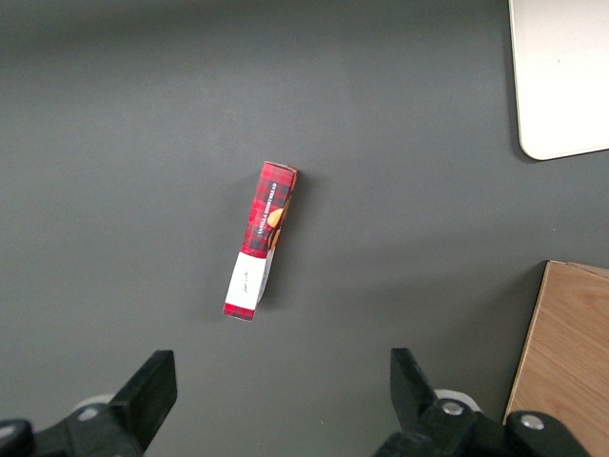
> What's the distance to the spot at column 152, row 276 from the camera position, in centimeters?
57.0 cm
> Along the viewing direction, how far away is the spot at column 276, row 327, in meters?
0.582 m
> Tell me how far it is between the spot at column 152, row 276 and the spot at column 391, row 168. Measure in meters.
0.398 m
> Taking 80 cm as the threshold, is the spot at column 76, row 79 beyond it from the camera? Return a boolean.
false
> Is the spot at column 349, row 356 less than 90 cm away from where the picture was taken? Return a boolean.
true
